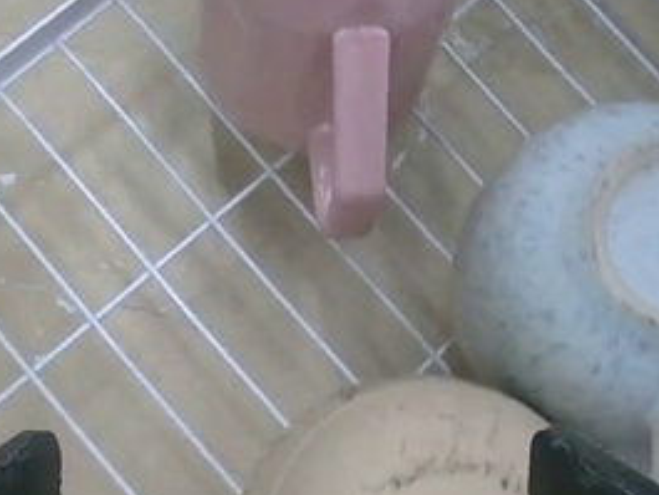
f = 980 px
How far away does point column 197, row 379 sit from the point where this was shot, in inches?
Roughly 14.1 inches
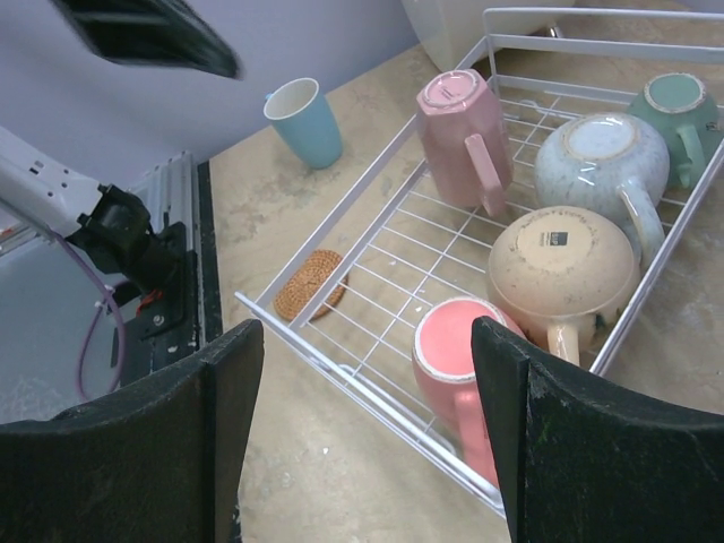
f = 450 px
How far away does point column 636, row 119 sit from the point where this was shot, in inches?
Roughly 12.9 inches
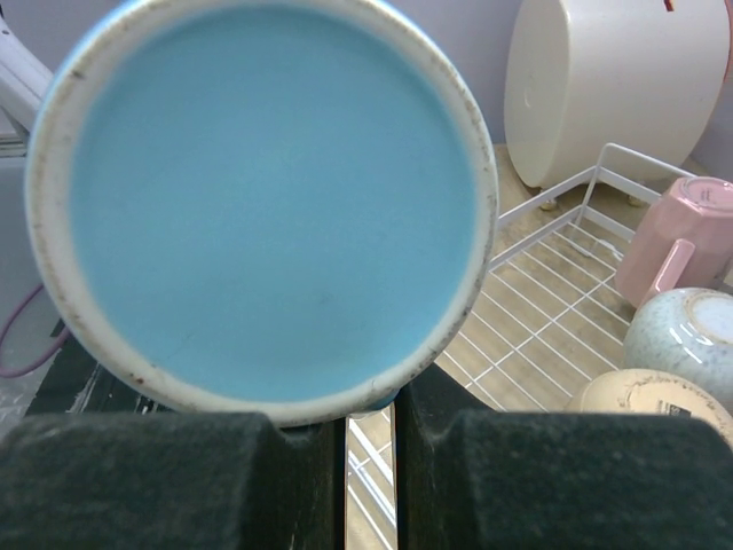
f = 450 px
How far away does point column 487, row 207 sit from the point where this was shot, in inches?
Roughly 2.8 inches
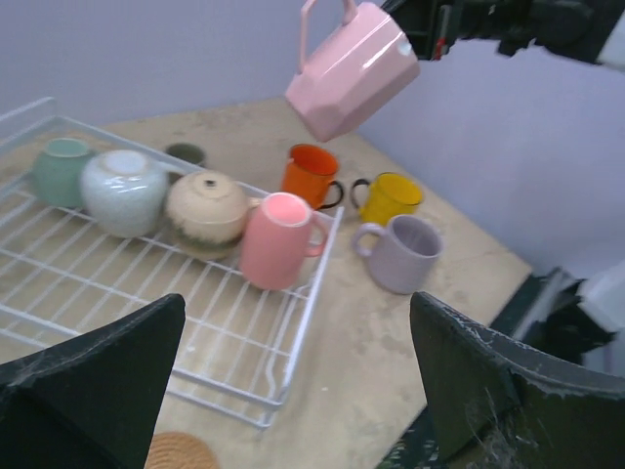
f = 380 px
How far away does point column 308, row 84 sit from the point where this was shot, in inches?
Roughly 13.1 inches
